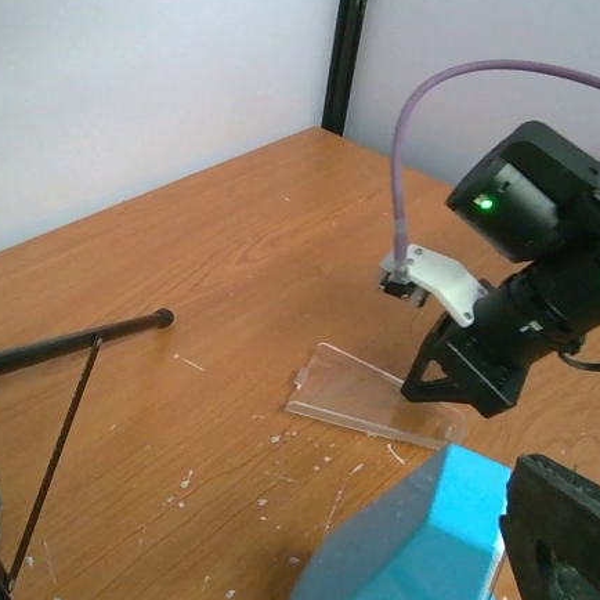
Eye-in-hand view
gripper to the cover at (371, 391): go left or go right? right
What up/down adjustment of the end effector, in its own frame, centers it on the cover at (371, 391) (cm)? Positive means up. -21.0
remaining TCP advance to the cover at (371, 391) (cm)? 32.9
